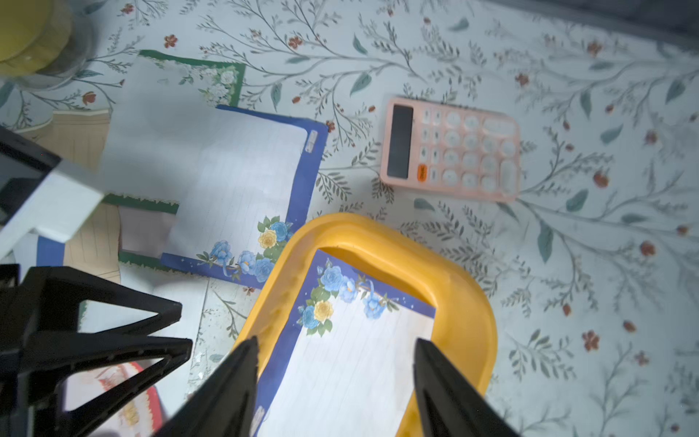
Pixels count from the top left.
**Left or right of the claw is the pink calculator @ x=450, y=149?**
right

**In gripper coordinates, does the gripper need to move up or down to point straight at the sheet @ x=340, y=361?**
down

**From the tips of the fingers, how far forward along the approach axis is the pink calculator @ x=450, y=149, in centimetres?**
19.5 cm

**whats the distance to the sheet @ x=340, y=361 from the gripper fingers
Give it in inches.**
5.8 in

